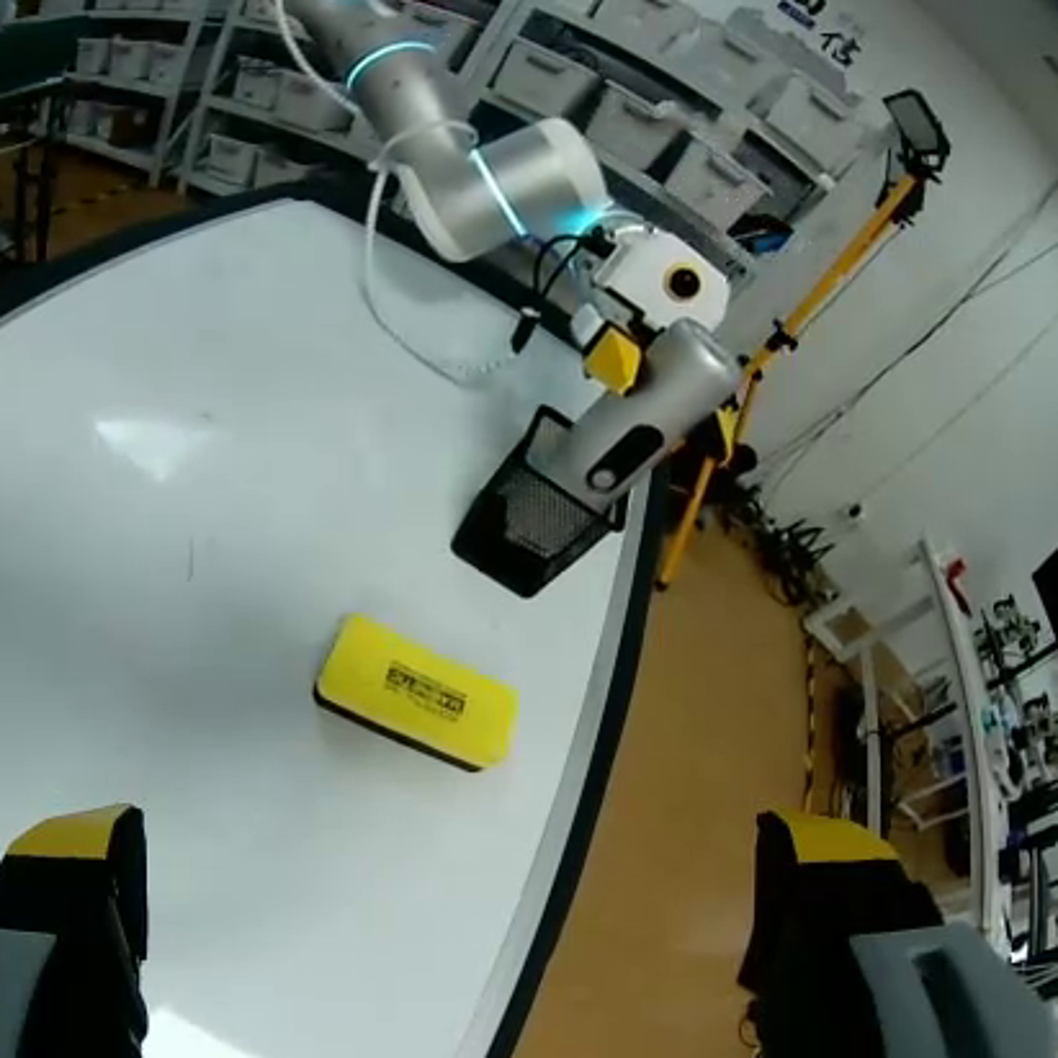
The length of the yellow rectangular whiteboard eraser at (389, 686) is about 107 millimeters.
